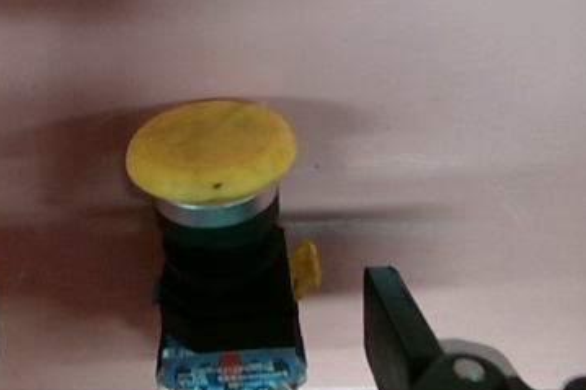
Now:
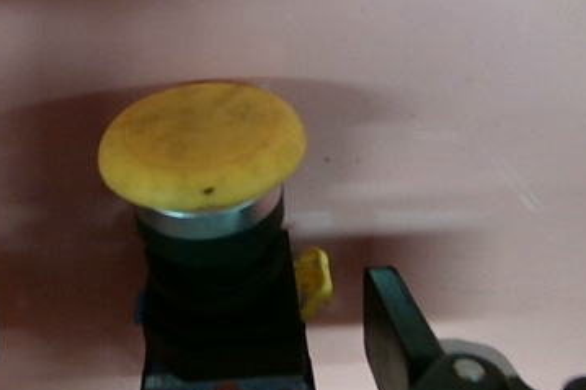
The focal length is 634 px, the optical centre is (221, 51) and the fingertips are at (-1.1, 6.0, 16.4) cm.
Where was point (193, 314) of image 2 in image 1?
[205, 291]
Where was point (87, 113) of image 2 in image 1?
[114, 125]
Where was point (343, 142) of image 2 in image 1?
[330, 151]
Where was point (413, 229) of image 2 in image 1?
[390, 225]
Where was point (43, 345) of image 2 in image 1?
[71, 327]
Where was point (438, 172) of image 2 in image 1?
[410, 176]
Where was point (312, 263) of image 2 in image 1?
[304, 254]
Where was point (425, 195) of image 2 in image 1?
[399, 195]
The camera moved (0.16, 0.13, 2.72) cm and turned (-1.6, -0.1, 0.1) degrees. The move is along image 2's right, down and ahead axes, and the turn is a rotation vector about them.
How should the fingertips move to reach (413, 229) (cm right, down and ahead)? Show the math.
In image 1: (390, 225)
Lens distortion: small
With the camera's turn undone = (390, 225) rotated by (1.6, 0.1, -0.1) degrees = (390, 206)
Parallax in x = 390 - 413 = -23 px
Pixels from centre = 390 - 221 = 169 px
Depth = (focal length * move right - pixels from centre * move ahead) / parallax = (634 * 0.16 - 169 * 2.72) / (-23) = (101.44 - 459.68) / (-23) = -358.24 / (-23) = 15.6 cm
Right of the camera = (x - centre x) * depth / focal length = (413 - 221) * 15.6 / 634 = 4.7 cm
Down from the camera = (y - centre y) * depth / focal length = (229 - 51) * 15.6 / 634 = 4.4 cm
From the fingertips = (right, down, depth) - fingertips = (4.7, 4.4, 15.6) - (-1.1, 6.0, 16.4) = (5.8, -1.6, -0.8) cm
Is that point where the fingertips would close? no
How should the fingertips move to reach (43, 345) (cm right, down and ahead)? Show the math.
In image 1: (71, 327)
Lens distortion: small
With the camera's turn undone = (71, 327) rotated by (1.6, 0.1, -0.1) degrees = (74, 306)
Parallax in y = 306 - 345 = -39 px
Pixels from centre = 306 - 51 = 255 px
Depth = (focal length * move down - pixels from centre * move ahead) / parallax = (634 * 0.13 - 255 * 2.72) / (-39) = (82.42 - 693.6) / (-39) = -611.18 / (-39) = 15.7 cm
Right of the camera = (x - centre x) * depth / focal length = (43 - 221) * 15.7 / 634 = -4.4 cm
Down from the camera = (y - centre y) * depth / focal length = (345 - 51) * 15.7 / 634 = 7.3 cm
From the fingertips = (right, down, depth) - fingertips = (-4.4, 7.3, 15.7) - (-1.1, 6.0, 16.4) = (-3.3, 1.3, -0.7) cm
Is that point where the fingertips would close? maybe
